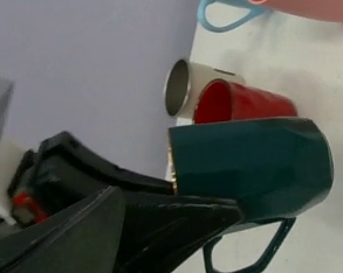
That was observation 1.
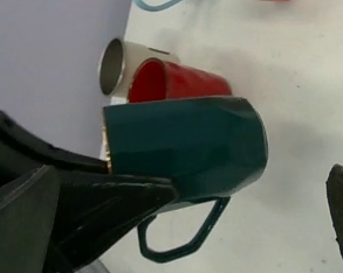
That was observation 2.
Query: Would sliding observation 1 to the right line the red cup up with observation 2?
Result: no
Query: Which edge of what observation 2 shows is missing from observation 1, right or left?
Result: right
